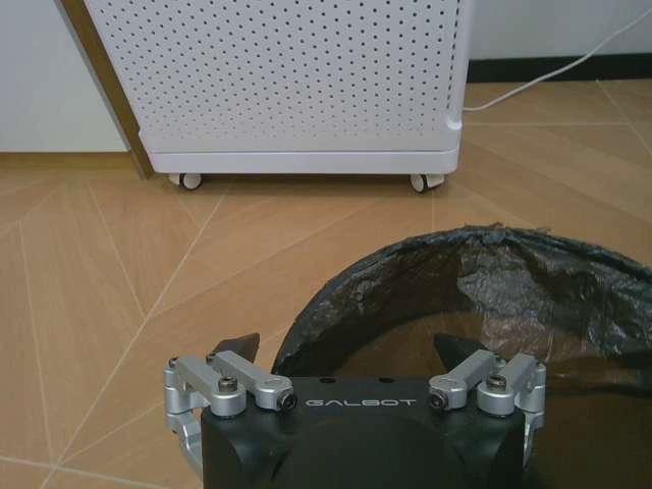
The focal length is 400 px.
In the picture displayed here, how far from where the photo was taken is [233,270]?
624 mm

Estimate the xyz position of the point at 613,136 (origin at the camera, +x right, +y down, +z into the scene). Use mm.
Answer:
(575, -230, 795)

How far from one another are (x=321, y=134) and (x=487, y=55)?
2.015 ft

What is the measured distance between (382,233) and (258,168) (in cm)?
25.4

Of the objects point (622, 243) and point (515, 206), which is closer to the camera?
point (622, 243)

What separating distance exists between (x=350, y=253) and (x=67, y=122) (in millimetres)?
614

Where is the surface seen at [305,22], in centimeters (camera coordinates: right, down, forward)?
(-2.9, -30.7, 53.6)

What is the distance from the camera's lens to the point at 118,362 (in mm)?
523

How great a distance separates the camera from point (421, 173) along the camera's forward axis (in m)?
0.675

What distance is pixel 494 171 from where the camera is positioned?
745 millimetres

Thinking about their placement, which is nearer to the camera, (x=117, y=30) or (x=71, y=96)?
(x=117, y=30)

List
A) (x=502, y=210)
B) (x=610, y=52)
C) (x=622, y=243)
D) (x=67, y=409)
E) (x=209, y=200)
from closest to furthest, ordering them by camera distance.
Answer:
1. (x=67, y=409)
2. (x=622, y=243)
3. (x=502, y=210)
4. (x=209, y=200)
5. (x=610, y=52)

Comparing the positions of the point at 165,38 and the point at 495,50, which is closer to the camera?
the point at 165,38

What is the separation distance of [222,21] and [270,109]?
0.444 ft

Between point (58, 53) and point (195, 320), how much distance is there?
52.2 centimetres

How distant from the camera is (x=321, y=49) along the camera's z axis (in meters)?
0.557

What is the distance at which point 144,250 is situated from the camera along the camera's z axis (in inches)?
26.80

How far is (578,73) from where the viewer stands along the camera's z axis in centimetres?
97.7

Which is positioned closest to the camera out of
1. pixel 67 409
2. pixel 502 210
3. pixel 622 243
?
pixel 67 409

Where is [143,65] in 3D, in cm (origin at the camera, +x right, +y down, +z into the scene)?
(-28.4, -28.7, 61.7)

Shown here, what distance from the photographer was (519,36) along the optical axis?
3.124ft

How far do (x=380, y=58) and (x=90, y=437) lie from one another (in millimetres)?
596

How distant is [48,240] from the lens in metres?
0.727
